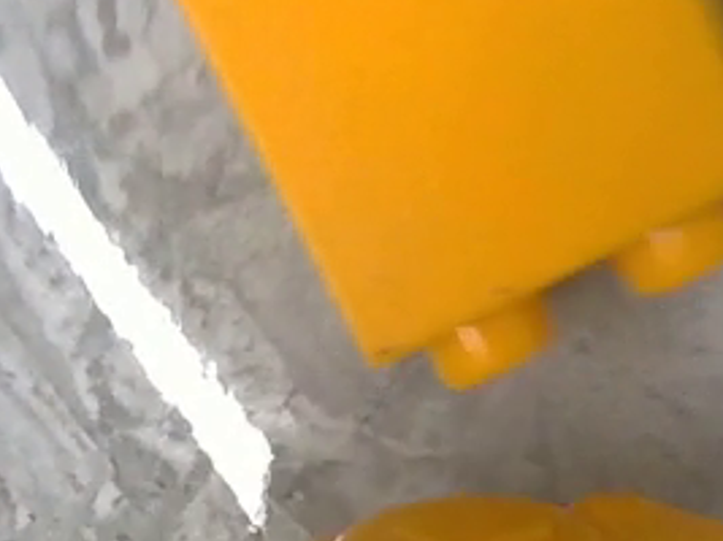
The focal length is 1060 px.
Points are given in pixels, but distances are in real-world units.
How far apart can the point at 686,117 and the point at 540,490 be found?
0.157 feet

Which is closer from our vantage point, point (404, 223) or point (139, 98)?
point (404, 223)

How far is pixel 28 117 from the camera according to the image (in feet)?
0.36

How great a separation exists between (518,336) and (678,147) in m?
0.02

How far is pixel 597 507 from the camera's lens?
0.279 ft

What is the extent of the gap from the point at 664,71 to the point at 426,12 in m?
0.02

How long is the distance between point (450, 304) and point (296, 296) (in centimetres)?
3.5

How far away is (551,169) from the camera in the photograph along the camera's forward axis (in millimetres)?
73

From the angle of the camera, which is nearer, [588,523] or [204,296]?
[588,523]

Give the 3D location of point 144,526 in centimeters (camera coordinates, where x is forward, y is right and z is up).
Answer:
(11.2, -2.3, -2.7)

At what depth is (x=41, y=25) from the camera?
10.9 cm

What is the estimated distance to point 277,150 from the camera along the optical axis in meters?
0.07

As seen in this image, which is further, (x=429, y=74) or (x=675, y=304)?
(x=675, y=304)

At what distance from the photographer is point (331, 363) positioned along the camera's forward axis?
0.11 m

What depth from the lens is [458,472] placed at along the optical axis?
0.348ft

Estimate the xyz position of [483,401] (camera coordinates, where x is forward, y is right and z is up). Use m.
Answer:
(0.105, 0.012, -0.013)

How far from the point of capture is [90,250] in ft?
0.36

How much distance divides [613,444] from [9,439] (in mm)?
63

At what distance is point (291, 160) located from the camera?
0.246ft

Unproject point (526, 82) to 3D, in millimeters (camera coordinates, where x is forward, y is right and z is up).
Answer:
(73, 11, 13)

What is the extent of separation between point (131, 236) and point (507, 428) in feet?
0.14
